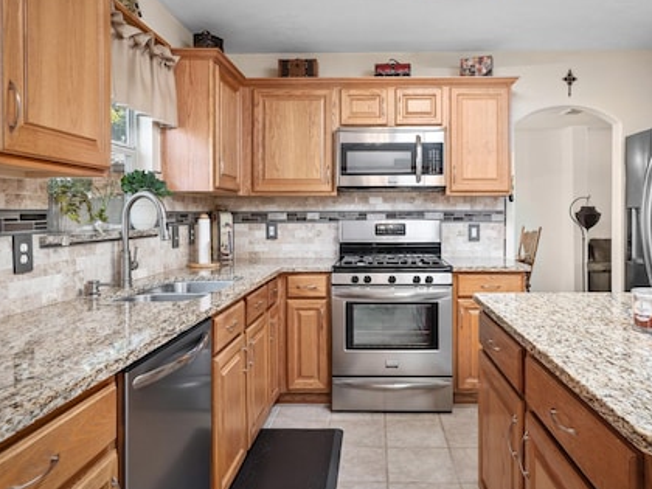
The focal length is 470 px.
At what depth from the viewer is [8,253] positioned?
1803mm

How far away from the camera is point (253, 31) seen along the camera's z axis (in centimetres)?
344

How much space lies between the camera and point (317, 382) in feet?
10.8

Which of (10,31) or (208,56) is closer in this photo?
(10,31)

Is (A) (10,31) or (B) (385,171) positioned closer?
(A) (10,31)

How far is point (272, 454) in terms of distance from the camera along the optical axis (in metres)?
2.66

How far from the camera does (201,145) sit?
9.79ft

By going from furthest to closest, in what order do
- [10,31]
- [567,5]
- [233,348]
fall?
[567,5] → [233,348] → [10,31]

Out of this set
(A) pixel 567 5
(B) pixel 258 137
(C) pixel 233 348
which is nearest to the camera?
(C) pixel 233 348

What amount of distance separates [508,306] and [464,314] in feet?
4.89

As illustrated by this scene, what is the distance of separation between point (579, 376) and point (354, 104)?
288 cm

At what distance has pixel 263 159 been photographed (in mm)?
3586

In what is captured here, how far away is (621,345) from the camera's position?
3.81ft

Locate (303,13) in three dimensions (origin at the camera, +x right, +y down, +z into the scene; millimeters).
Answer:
(-135, -1526, 3105)

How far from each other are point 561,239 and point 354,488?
520 centimetres

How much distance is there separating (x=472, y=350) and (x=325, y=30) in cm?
249

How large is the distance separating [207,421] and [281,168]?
209cm

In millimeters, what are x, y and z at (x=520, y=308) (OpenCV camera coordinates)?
(719, 234, 1656)

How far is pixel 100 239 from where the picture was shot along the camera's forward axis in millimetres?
2288

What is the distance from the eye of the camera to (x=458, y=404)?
319cm

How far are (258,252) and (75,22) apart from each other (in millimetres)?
2513

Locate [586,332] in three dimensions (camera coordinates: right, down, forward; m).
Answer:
(0.76, 0.26, 1.29)

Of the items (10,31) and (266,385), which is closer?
(10,31)
